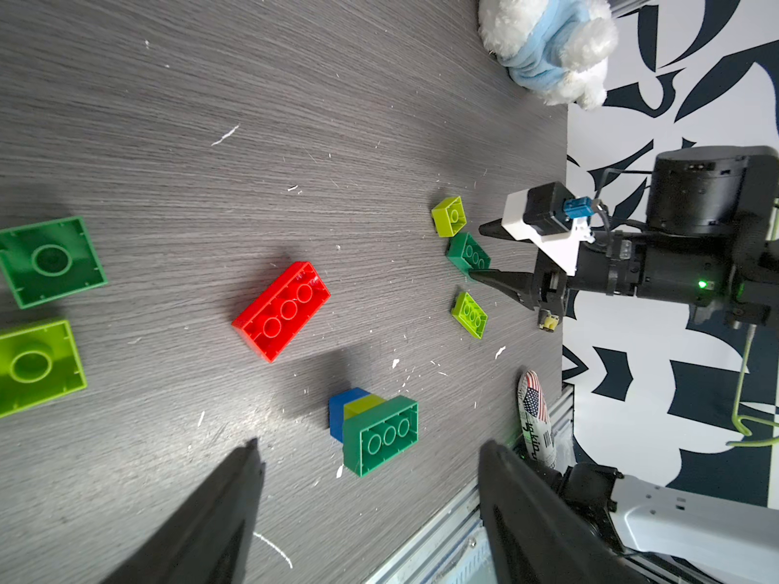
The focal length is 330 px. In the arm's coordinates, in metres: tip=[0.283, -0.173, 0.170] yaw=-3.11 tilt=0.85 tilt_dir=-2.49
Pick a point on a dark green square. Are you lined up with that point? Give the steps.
Dark green square: at (47, 260)
Where the gripper would land if it went straight down: (199, 363)
Gap right in the image: about -0.069 m
Gap up in the image: about 0.059 m
Image right, in the arm's axes = (cos(yaw), sin(yaw)) = (cos(-3.11), sin(-3.11)) = (-1.000, -0.032)
Image up, in the arm's axes = (-sin(yaw), cos(yaw)) = (0.032, -1.000)
Move = gap right * image right + gap up * image up = -0.069 * (-1.000, -0.032) + 0.059 * (0.032, -1.000) = (0.071, -0.057) m
Goal = tip + move = (0.283, -0.173) + (0.071, -0.057) = (0.354, -0.230) m
Length of the move = sqrt(0.071^2 + (-0.057)^2) = 0.091 m
Lined up (within 0.02 m)? 0.091 >= 0.02, so no
